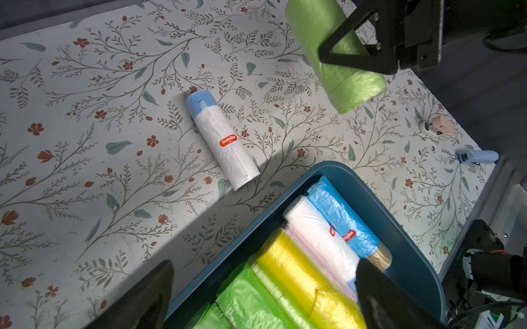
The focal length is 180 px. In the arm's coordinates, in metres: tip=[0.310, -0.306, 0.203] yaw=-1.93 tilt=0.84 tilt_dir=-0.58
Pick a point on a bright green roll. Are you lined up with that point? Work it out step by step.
Bright green roll: pixel (350, 85)
Going straight down, the gripper lands at: (238, 250)
Offset right in the image ≈ 0.103 m
Offset up in the image ≈ 0.155 m
Image right, in the arm's axes = (cos(yaw), sin(yaw)) = (cos(-1.93), sin(-1.93)) = (-0.352, -0.936)
Image up, in the arm's axes = (-sin(yaw), cos(yaw)) = (0.936, -0.352)
Move = offset right × image right + offset up × image up = 0.103 × (-0.352, -0.936) + 0.155 × (0.936, -0.352) = (0.109, -0.151) m
New position = tip + move = (0.310, -0.306) + (0.109, -0.151) = (0.419, -0.457) m
Distance to move = √(0.109² + (-0.151)²) = 0.186 m
Lined up (within 0.02 m)? 0.186 ≥ 0.02, so no
